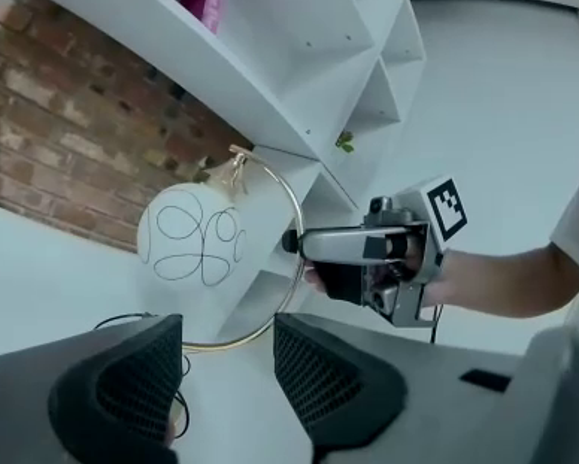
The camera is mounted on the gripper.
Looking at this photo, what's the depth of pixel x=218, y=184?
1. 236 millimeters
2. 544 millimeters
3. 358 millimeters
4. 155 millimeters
1
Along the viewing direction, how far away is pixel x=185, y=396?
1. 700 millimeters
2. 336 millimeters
2
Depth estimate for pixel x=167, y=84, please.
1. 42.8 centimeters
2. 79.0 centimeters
1
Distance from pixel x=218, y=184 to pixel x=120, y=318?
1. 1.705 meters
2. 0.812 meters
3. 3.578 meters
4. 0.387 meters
4
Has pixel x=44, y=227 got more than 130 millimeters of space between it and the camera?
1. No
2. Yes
2
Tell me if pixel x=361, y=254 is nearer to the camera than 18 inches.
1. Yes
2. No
1
